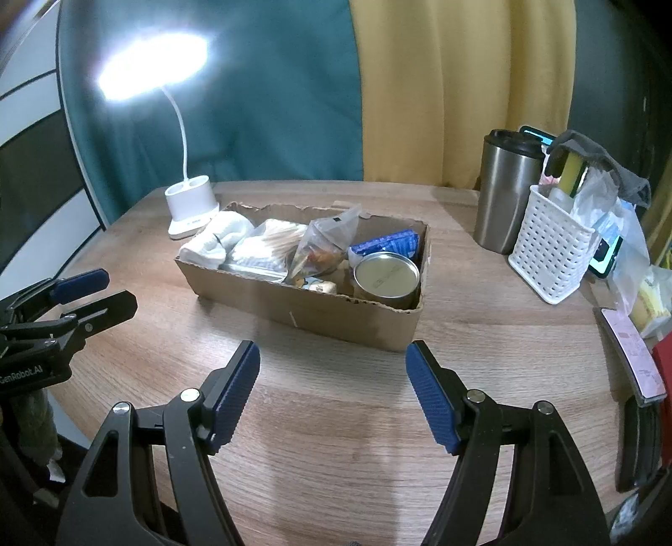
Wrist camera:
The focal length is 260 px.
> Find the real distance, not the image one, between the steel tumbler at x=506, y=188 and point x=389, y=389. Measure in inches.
10.6
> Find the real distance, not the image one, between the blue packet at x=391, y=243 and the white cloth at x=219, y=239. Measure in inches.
7.2
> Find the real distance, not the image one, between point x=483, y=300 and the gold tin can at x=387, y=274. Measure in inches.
5.6
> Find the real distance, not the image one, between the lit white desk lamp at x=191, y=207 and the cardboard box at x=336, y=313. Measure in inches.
14.1
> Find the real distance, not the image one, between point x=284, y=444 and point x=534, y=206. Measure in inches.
13.9
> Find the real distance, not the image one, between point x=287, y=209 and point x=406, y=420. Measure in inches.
10.2
